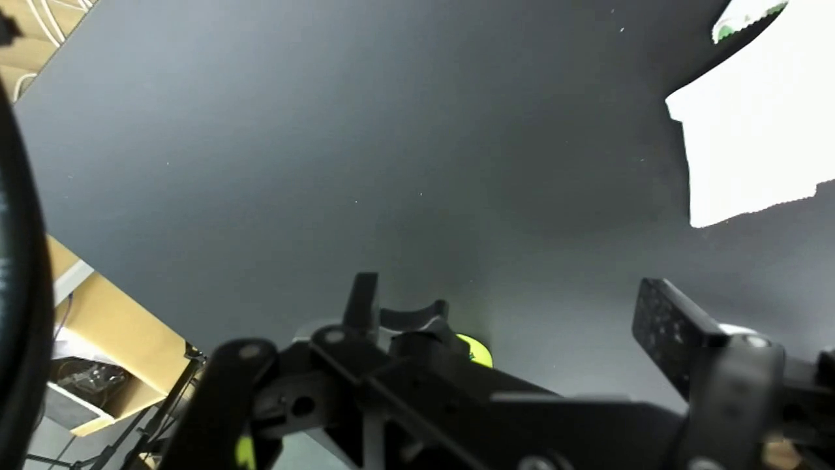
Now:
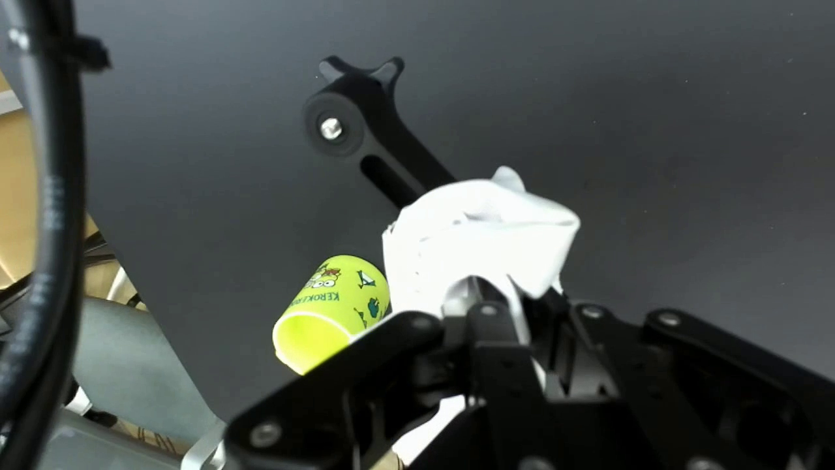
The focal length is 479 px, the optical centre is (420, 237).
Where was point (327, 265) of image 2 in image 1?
hidden
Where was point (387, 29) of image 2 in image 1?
[406, 142]
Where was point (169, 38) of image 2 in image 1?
[219, 208]
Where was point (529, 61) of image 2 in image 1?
[554, 127]
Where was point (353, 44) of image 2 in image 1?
[379, 164]
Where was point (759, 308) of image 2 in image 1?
out of view
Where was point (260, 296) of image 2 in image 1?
hidden
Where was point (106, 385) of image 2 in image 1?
hidden
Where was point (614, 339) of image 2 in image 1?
on the gripper
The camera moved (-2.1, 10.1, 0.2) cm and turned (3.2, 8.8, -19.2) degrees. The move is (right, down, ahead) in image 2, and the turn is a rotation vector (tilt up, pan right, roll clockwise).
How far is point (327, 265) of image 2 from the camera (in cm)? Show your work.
In image 1: hidden, so can't triangulate
Depth ≈ 49.5 cm
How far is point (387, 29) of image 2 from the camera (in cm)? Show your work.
In image 1: (406, 142)
Lens distortion: small
With the camera's turn undone = (406, 142) rotated by (-3.2, -8.8, 19.2) degrees = (361, 157)
Shift in y = 157 − 29 = 128 px
Pixels from centre = 157 − 237 = -80 px
Depth = (focal length × move down − pixels from centre × move ahead) / shift = (479 × 10.1 − (-80) × 0.2) / 128 = (4837.9 − (-16)) / 128 = 4853.9 / 128 = 37.9 cm
